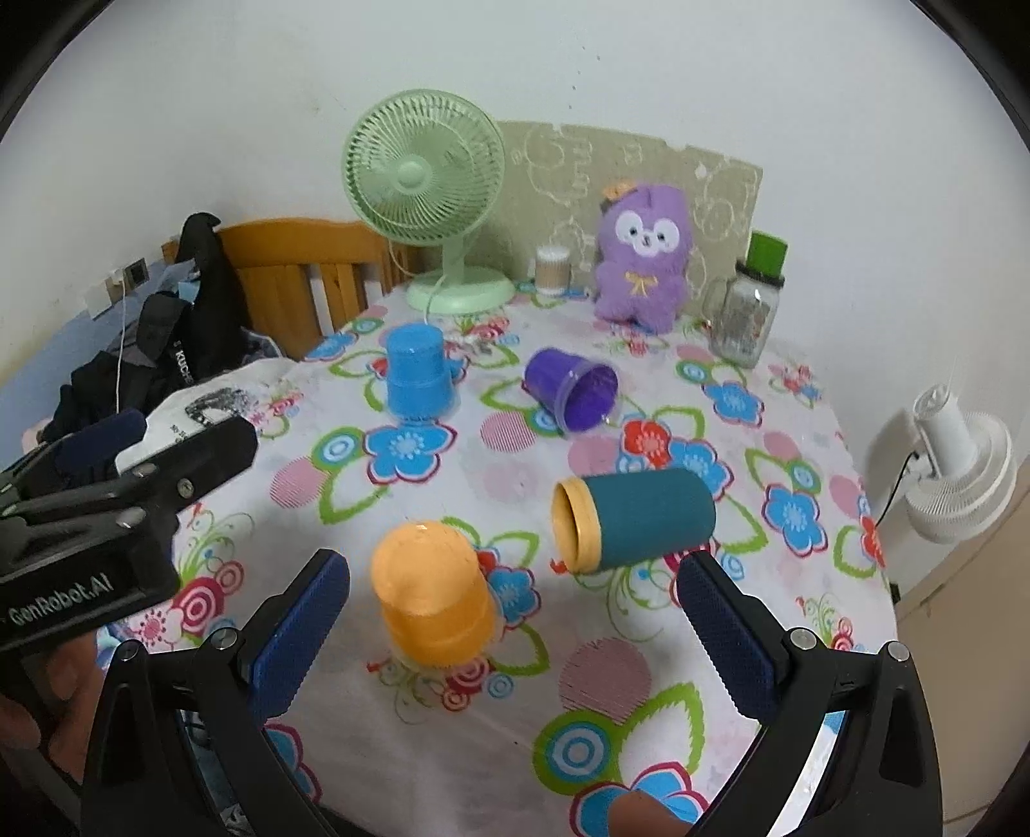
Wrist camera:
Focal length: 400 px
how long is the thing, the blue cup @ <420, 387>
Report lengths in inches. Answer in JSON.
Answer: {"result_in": 3.6}
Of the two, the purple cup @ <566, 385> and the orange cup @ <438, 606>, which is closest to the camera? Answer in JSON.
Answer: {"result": "orange cup"}
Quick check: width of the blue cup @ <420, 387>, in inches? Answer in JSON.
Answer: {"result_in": 2.4}
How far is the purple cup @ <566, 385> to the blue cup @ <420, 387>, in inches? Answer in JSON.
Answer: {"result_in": 5.2}
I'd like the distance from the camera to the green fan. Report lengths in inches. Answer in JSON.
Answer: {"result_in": 14.5}
